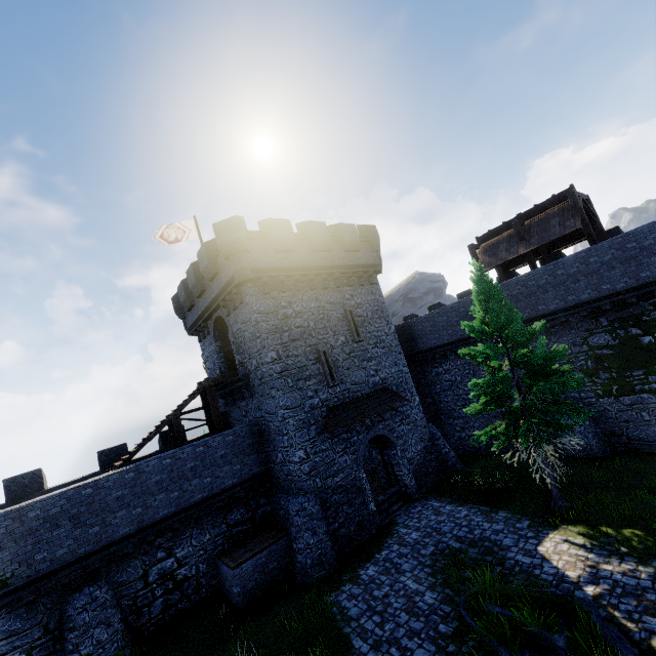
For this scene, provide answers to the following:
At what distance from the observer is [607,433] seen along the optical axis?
17.6 metres

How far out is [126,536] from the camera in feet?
44.4

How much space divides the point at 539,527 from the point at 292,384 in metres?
11.7

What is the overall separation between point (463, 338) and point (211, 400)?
16.7m

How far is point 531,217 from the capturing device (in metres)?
20.4

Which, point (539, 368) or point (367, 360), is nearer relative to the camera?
point (539, 368)

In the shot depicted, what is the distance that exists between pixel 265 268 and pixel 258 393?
6.62m

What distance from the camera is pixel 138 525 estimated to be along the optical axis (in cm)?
1387

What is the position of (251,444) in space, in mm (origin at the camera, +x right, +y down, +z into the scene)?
(-4085, 6224, 17547)

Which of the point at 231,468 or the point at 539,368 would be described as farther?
the point at 231,468

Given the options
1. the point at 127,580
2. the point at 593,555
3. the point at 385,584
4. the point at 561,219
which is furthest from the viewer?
the point at 561,219

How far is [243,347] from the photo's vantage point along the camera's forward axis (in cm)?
1819

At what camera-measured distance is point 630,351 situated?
16.4 m

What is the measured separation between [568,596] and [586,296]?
1380 centimetres

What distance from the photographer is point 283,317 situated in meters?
17.4

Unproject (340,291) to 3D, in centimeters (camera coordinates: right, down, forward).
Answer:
(79, -226, 2034)

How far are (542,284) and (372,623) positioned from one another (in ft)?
58.7

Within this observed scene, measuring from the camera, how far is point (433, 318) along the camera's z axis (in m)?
24.3

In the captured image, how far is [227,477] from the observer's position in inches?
645

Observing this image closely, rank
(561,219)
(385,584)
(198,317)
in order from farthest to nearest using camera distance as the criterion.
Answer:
(198,317) > (561,219) > (385,584)

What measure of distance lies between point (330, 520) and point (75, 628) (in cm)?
999

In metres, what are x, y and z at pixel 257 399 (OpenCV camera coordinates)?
(-3.79, 3.85, 17.72)

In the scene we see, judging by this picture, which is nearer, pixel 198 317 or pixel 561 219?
pixel 561 219
